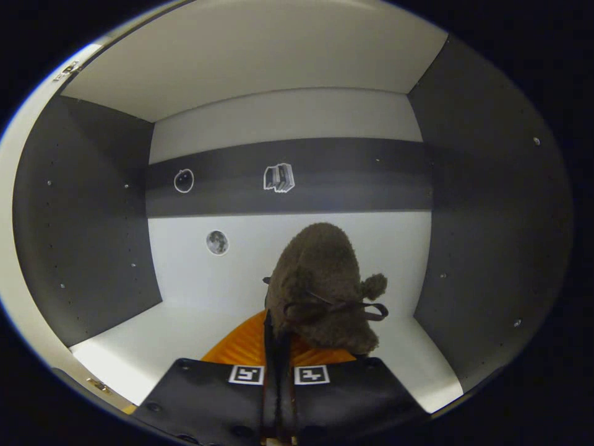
In the depth comparison of the surface at 153,257 and the surface at 129,183, the closer one is the surface at 129,183.
The surface at 345,210 sits 27 cm from the camera.
Along the camera's viewing axis, the surface at 250,192 is 28 cm out.
The surface at 407,228 appears at a camera distance of 26 cm.
The distance between the camera and the surface at 357,120 comes out to 26 cm.
